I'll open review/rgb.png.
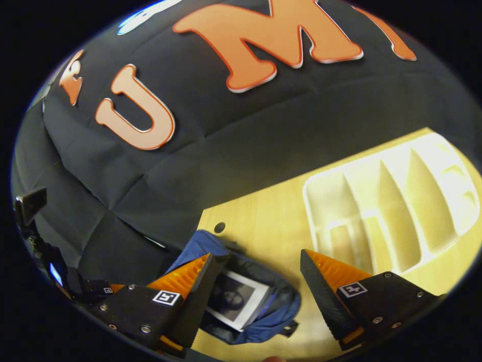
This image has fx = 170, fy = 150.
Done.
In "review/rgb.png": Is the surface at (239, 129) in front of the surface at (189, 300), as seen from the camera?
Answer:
no
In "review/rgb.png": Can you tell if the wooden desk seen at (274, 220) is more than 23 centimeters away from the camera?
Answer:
yes
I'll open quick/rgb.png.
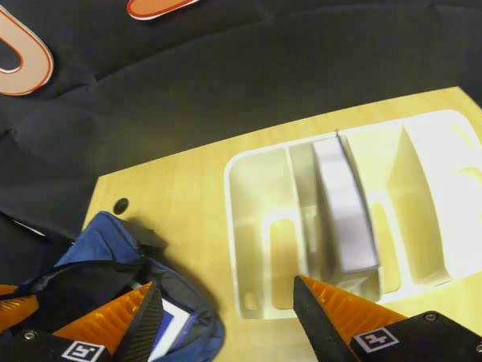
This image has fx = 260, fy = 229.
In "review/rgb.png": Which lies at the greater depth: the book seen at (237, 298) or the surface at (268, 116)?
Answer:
the surface at (268, 116)
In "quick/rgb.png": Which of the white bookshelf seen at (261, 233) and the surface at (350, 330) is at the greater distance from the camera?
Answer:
the white bookshelf seen at (261, 233)
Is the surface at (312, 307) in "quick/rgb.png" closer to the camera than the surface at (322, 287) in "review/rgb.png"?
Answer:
no
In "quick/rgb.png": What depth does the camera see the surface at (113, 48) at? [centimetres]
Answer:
32.5 centimeters
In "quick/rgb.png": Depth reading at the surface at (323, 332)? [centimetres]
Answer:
9.3 centimeters
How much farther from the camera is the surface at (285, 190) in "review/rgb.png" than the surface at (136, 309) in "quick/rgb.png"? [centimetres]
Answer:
43.2 centimeters
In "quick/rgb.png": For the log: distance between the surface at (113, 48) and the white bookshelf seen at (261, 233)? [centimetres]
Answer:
42.3 centimeters
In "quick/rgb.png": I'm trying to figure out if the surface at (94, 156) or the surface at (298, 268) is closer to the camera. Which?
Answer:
the surface at (298, 268)
